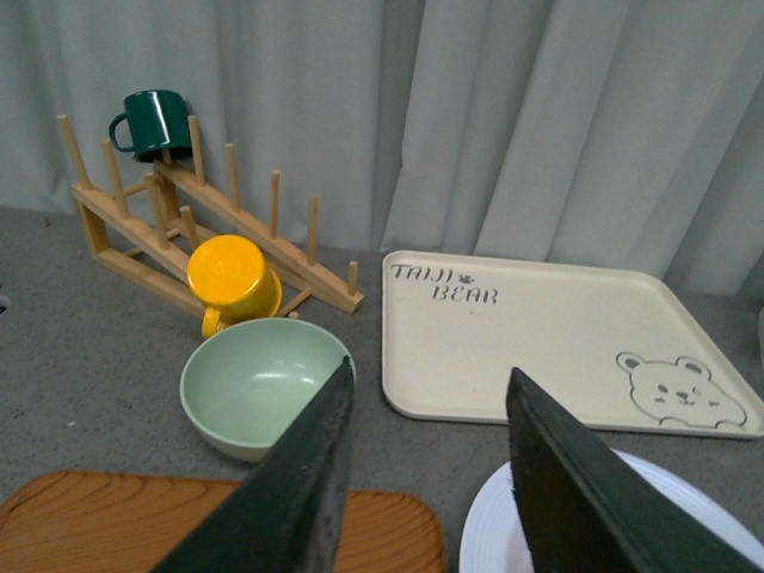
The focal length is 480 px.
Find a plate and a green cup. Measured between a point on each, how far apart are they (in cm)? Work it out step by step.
Plate: pixel (494, 548), depth: about 31.0 cm
Green cup: pixel (155, 114), depth: about 54.3 cm
Gap across the image: about 50.1 cm
Depth gap = 54.3 - 31.0 = 23.3 cm
Straight-line distance = sqrt(gap across the image^2 + depth gap^2) = sqrt(50.1^2 + 23.3^2) = 55.3 cm
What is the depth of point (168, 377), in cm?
43.7
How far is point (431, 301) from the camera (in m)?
0.576
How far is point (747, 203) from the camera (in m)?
0.603
